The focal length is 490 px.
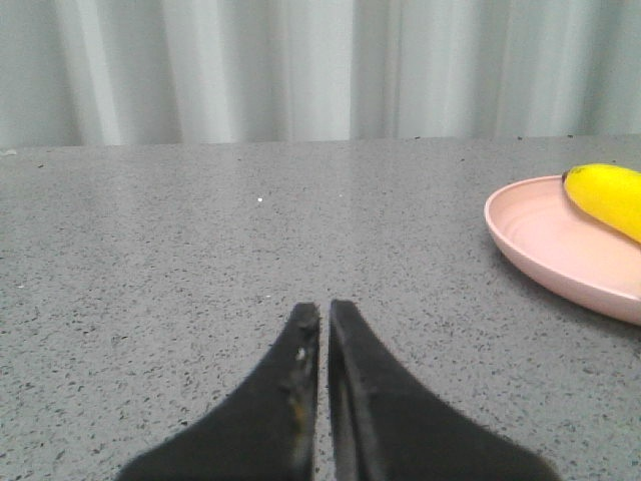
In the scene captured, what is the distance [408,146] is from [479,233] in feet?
0.875

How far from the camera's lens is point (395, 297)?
0.296m

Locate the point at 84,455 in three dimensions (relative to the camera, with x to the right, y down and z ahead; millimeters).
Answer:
(-92, 91, 194)

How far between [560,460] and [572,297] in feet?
0.339

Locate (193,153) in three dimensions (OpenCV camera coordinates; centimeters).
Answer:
(-15.5, -8.1, 60.3)

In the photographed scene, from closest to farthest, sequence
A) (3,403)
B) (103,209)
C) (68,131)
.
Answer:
(3,403) < (103,209) < (68,131)

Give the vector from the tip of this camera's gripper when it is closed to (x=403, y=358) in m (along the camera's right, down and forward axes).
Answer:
(0.041, 0.035, 0.128)

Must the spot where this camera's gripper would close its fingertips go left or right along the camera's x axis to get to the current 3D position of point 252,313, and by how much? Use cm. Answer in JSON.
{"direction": "left", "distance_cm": 3.9}

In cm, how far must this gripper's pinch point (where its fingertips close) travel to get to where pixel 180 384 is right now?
13.8

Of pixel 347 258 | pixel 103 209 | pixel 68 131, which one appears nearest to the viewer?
pixel 347 258

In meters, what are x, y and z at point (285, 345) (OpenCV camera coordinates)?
(-0.006, 0.023, 0.090)

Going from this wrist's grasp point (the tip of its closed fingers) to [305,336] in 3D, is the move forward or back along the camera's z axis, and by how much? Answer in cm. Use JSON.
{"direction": "back", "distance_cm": 2.3}

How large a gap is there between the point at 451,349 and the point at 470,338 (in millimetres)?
14

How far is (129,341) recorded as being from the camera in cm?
26.1

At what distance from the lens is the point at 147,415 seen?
0.698ft

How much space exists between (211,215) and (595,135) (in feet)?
1.664

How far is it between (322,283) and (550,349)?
13.3 cm

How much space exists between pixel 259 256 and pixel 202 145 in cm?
33.2

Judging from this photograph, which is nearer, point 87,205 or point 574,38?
point 87,205

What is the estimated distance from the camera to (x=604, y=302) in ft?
0.822

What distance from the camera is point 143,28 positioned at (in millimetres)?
596

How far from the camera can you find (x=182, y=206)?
438 mm

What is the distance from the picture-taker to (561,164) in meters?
0.537

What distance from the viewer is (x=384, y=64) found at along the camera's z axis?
61.2 cm

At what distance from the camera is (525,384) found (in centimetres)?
22.7

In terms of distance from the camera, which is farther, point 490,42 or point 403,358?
point 490,42
